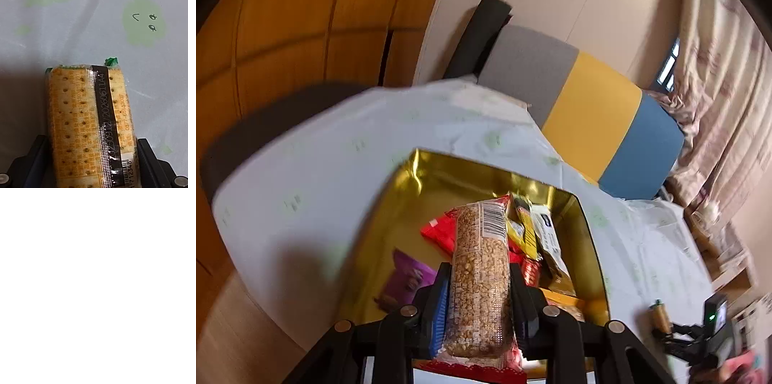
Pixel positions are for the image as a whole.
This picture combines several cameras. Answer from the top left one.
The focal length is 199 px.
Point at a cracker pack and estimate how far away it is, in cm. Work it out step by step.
Position in the image: (90, 138)
Edges: (52, 149), (135, 136)
Size in pixels = √((135 − 52)² + (149 − 136)²) = 84 px
True size ≈ 4.3 cm
Distance = focal length × true size / size in pixels = 199 × 4.3 / 84 = 10.2 cm
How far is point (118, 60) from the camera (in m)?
0.15
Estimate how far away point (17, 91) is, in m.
0.13
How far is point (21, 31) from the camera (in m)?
0.15
